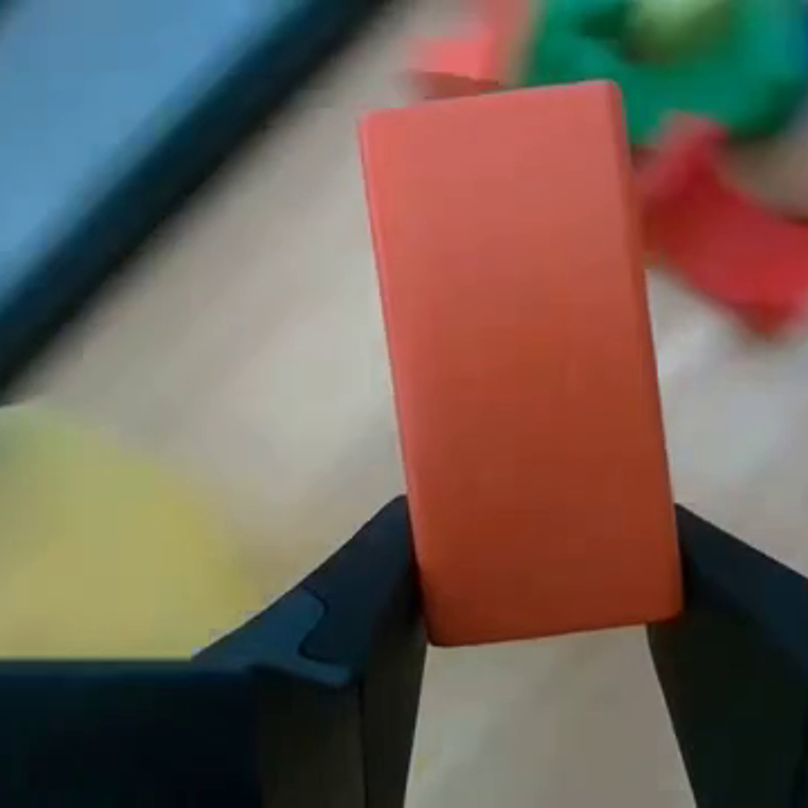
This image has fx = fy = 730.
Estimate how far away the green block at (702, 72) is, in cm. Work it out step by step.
Physical span ≈ 8.0 cm
Edges: (524, 72), (804, 72)
Span in the image = 804 - 524 = 280 px
Distance = focal length · physical span / span in the image = 730 · 8.0 / 280 = 20.9 cm
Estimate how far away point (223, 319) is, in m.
0.24
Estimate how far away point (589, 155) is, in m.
0.07
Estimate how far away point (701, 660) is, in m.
0.08
